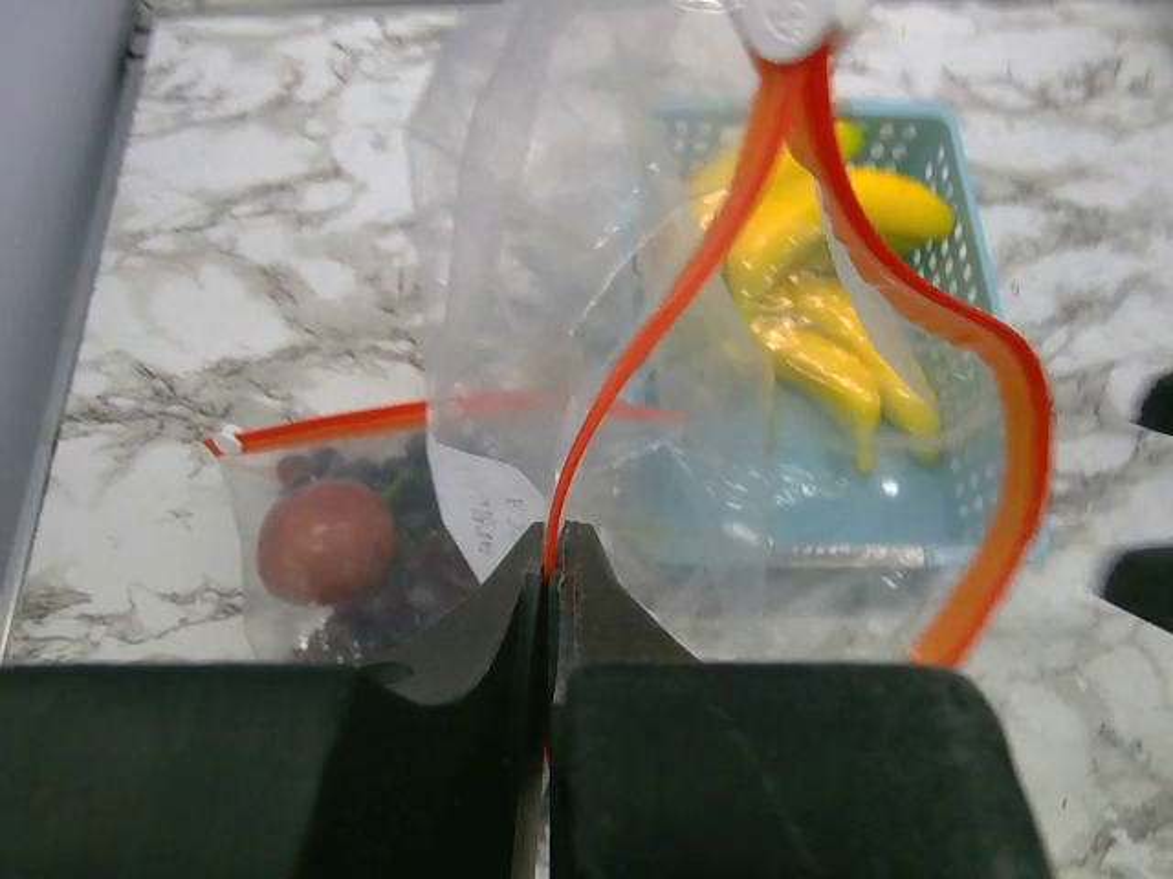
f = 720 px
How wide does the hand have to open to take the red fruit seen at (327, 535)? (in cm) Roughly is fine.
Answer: About 7 centimetres
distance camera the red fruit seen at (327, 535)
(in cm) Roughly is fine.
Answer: About 33 centimetres
